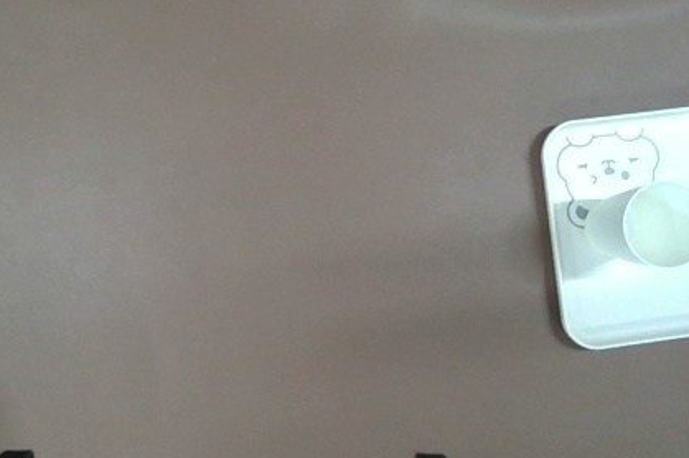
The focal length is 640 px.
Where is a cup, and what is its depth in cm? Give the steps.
Pixel: (656, 223)
Endpoints: (647, 185), (647, 264)
Span in the image = 264 - 185 = 79 px
True span: about 6.9 cm
Depth = focal length * true span / span in the image = 640 * 6.9 / 79 = 55.9 cm
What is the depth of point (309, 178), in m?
0.61
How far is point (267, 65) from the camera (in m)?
0.61
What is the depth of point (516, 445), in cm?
61.7
